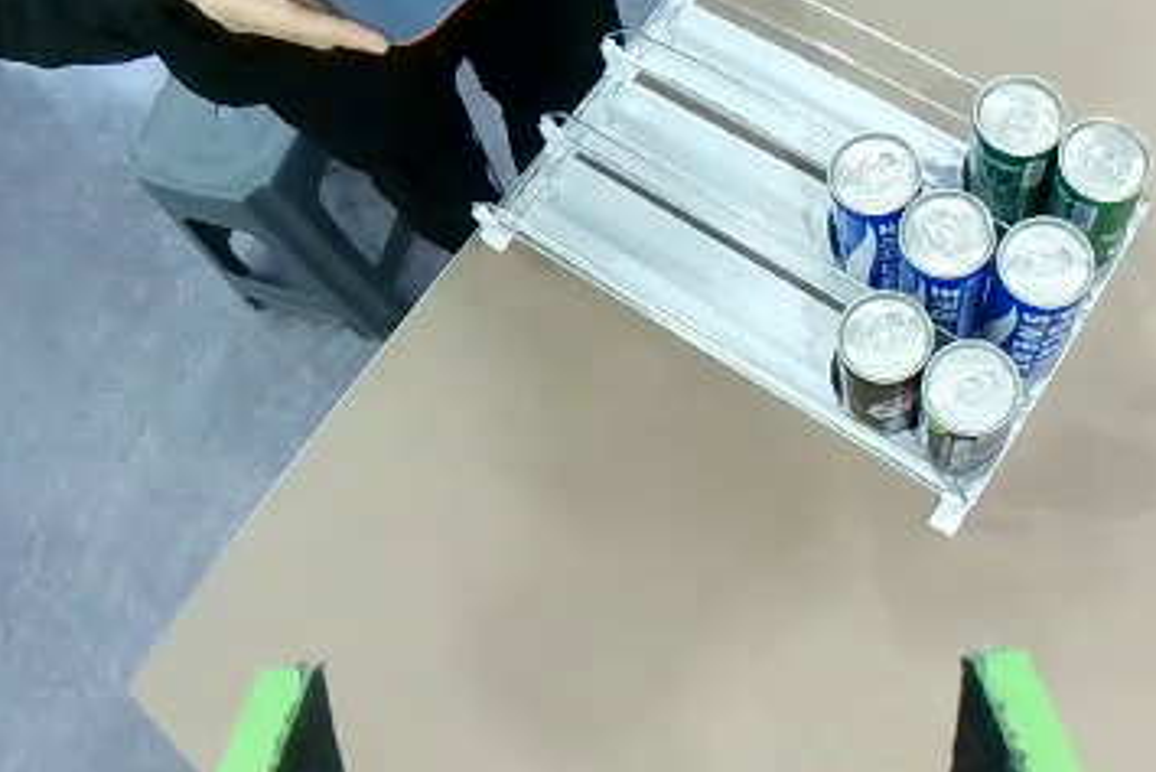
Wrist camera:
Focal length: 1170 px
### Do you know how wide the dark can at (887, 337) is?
Side to side, the width of the dark can at (887, 337) is about 45 mm.

